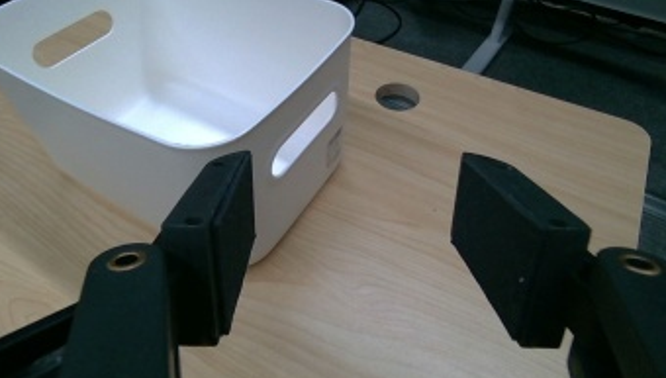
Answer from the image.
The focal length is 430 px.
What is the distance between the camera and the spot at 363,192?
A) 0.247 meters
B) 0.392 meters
B
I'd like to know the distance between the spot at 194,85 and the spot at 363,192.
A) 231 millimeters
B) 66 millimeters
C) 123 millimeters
A
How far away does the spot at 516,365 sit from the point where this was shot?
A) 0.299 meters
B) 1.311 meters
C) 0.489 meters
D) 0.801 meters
A
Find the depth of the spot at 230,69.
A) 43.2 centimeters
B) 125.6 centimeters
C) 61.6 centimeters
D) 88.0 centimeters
A
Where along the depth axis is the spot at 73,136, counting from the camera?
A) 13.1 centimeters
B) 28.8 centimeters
B
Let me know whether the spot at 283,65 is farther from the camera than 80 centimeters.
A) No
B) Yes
A
